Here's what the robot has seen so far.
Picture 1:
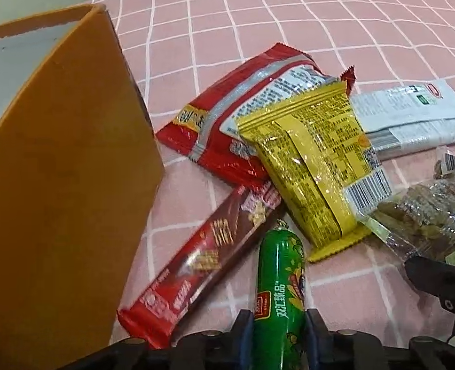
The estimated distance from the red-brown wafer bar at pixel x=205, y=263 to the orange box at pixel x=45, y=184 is 0.084 meters.
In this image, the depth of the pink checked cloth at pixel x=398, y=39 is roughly 0.277 meters.
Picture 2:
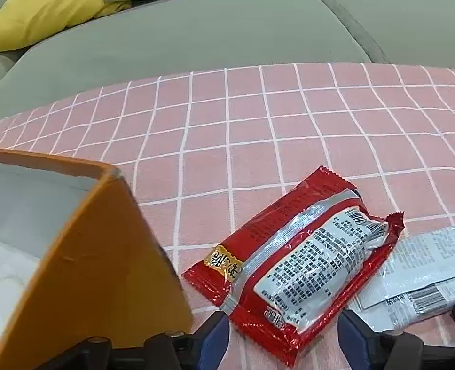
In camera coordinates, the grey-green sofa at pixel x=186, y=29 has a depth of 0.521 meters.
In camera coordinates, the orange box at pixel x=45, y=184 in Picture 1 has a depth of 0.112 meters.
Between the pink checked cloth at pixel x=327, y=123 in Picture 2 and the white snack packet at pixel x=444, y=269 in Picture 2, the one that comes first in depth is the white snack packet.
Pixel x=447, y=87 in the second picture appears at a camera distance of 0.334 meters.
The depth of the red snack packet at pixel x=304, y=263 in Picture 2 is 0.176 meters.
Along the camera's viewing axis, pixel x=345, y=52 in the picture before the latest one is 0.267 meters out.
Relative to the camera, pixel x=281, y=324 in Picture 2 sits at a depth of 0.161 meters.
